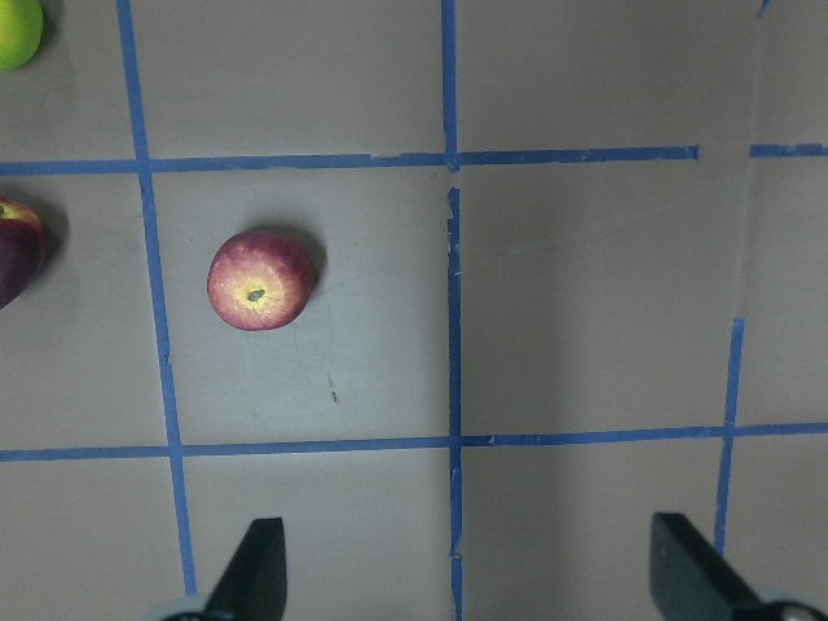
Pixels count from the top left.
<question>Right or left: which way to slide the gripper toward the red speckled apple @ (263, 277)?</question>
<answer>That's left.</answer>
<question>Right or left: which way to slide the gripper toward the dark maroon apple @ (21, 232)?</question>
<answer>That's left.</answer>
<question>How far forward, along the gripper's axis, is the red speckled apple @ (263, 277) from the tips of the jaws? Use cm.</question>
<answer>26.6 centimetres or so.</answer>
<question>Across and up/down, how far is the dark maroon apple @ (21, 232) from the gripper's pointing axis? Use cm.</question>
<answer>Go 29.9 centimetres left and 8.4 centimetres up.</answer>
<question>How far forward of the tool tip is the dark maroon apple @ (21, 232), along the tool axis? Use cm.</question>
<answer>Around 27.8 centimetres to go.</answer>
